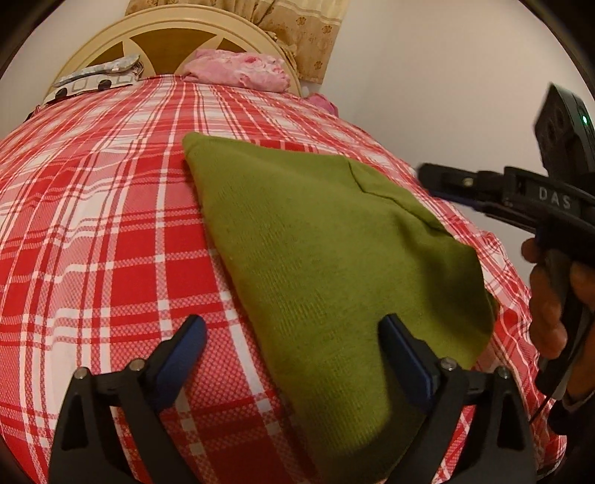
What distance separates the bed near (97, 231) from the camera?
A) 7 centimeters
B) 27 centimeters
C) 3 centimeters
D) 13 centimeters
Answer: D)
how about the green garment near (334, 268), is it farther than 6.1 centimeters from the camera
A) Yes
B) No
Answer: A)
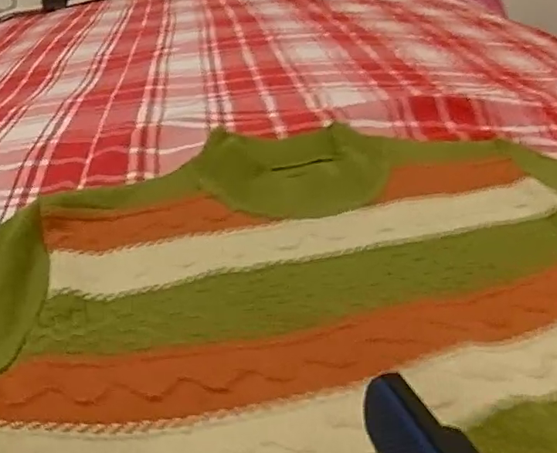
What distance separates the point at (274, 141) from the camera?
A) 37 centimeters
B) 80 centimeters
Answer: A)
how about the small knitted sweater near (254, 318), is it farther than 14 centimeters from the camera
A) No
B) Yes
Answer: B)
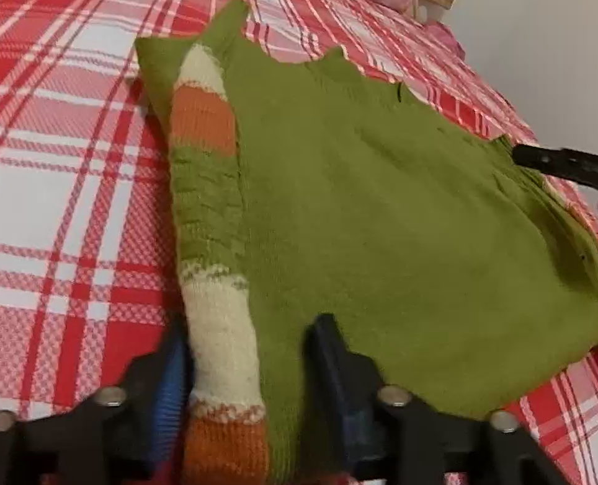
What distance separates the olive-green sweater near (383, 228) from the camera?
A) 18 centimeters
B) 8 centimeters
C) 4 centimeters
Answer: A)
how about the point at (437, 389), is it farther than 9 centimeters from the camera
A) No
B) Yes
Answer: B)
